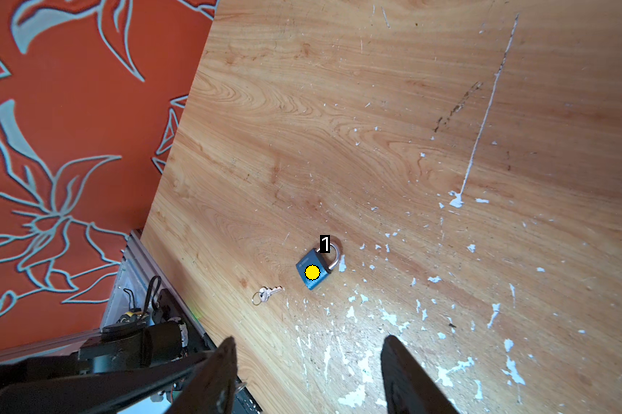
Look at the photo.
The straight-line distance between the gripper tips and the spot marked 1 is 21.5 cm.
